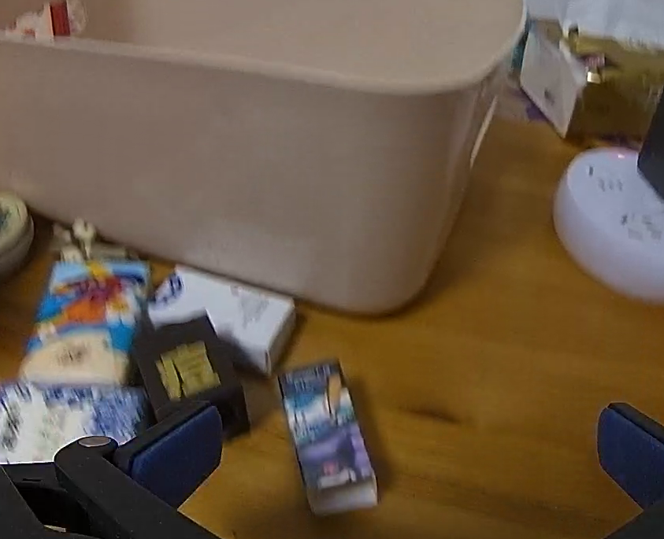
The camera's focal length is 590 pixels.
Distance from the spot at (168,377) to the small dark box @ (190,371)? approx. 0.8 cm
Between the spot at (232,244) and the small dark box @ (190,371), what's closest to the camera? the small dark box @ (190,371)
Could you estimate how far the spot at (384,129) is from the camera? approx. 18.5 cm
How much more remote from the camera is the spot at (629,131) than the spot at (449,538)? approx. 21.8 cm
